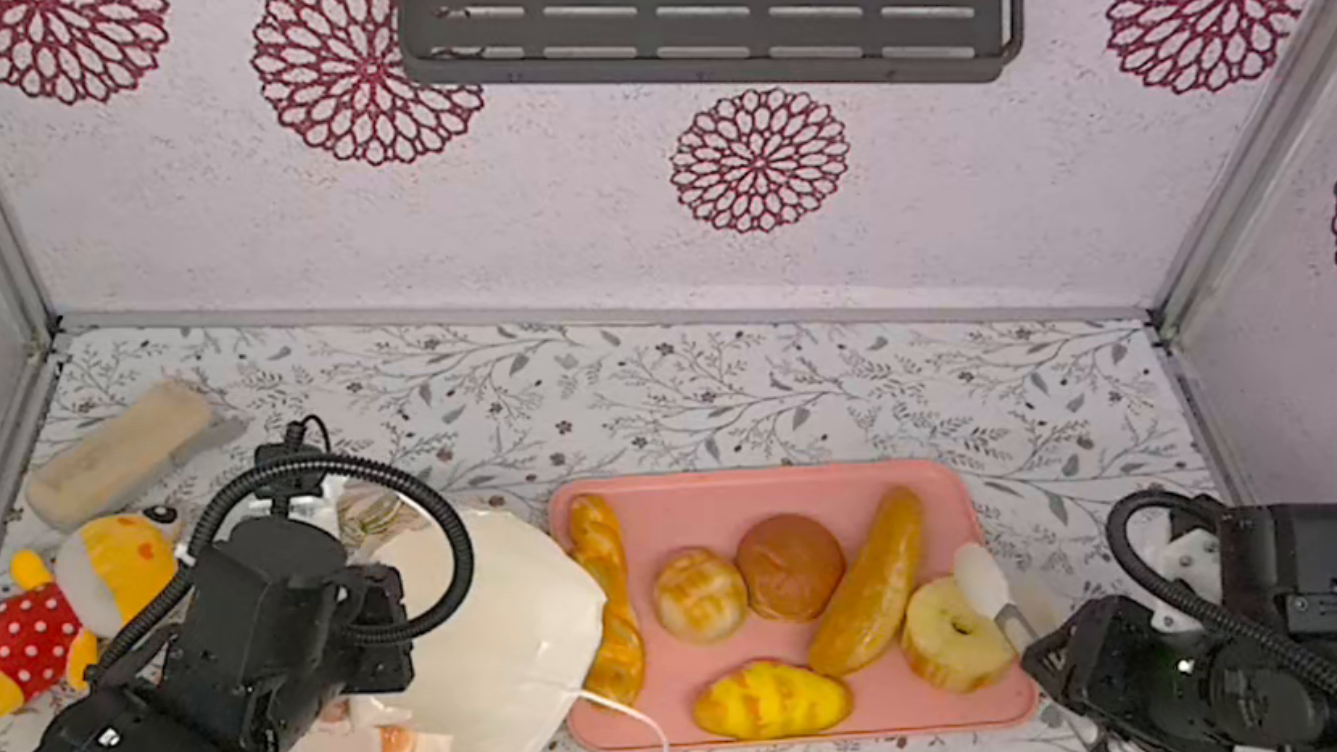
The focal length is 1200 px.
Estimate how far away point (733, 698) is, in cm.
93.4
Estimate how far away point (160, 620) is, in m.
0.563
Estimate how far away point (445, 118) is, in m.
1.104
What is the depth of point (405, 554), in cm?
85.2
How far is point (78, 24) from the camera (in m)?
1.025
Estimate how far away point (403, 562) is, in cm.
86.2
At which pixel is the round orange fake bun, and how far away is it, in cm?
(791, 567), 99.0 cm
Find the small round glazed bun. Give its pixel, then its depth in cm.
(698, 594), 98.2 cm
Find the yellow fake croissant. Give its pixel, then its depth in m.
(753, 698), 0.929 m
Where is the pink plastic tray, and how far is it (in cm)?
(666, 516), 108.7 cm
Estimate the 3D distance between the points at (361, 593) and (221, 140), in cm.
61.5
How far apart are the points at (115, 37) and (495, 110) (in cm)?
33.5
